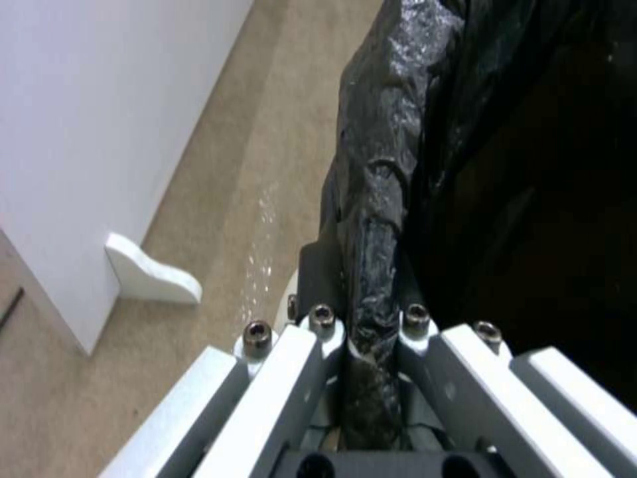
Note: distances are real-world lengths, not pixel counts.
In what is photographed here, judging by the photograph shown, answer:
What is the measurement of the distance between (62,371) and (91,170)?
0.806ft

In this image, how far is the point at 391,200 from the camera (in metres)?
0.104

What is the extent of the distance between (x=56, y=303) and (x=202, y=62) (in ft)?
1.944

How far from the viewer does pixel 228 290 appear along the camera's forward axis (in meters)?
0.617

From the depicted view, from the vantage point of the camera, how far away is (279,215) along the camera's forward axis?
0.730 meters

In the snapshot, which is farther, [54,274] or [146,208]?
[146,208]

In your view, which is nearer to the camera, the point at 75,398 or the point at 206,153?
the point at 75,398

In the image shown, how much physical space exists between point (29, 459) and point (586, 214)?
25.36 inches

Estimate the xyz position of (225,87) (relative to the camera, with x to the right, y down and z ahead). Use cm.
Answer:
(-28.1, -34.2, 98.2)

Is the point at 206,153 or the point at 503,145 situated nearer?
the point at 503,145

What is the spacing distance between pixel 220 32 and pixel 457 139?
99.6 cm

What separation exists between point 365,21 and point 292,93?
1.839 ft

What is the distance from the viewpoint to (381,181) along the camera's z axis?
0.105m

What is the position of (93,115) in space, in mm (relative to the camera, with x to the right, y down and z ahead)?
(-324, -133, 463)

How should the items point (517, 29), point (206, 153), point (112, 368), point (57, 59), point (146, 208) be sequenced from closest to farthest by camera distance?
point (517, 29)
point (57, 59)
point (112, 368)
point (146, 208)
point (206, 153)

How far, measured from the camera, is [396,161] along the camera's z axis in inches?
4.20

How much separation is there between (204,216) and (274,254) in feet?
0.562

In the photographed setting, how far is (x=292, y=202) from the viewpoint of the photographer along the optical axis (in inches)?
29.83

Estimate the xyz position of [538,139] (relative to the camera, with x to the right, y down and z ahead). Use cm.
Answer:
(10.1, -3.4, 14.9)

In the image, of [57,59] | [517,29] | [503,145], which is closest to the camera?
[517,29]

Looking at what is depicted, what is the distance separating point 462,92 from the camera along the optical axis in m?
0.134

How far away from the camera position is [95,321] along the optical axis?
1.667 ft

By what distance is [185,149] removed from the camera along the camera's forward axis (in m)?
0.803
